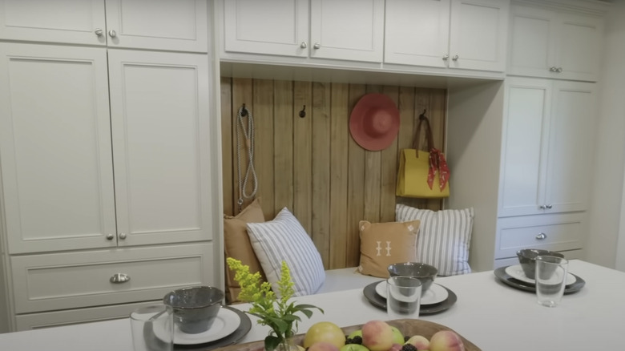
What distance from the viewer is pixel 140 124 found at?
5.54 ft

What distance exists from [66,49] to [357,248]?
187 cm

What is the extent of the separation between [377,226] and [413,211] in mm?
293

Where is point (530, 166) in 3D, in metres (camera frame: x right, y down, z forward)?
(1.34, -0.06, 2.37)

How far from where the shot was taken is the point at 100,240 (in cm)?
169

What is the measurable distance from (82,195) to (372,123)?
1.61 meters

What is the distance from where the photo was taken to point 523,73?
228cm

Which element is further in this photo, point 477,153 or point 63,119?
point 477,153

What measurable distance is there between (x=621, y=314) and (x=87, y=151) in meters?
1.98

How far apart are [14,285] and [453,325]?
172 cm

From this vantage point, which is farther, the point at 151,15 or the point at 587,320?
the point at 151,15

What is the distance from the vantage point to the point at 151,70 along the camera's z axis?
1684mm

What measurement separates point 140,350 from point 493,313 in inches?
36.5

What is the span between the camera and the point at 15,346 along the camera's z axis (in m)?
0.91

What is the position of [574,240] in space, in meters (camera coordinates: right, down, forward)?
(1.76, 0.43, 2.58)

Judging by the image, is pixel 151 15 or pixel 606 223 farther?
pixel 606 223

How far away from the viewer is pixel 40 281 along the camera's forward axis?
5.37 ft

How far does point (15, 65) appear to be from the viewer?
153cm

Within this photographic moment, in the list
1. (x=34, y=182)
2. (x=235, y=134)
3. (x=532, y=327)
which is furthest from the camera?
(x=235, y=134)

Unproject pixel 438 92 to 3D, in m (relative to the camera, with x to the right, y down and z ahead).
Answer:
(0.86, -0.57, 2.63)

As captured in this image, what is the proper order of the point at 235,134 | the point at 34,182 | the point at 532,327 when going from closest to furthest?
the point at 532,327 < the point at 34,182 < the point at 235,134

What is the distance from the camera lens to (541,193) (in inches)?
95.3

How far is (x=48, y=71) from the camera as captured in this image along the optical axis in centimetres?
157
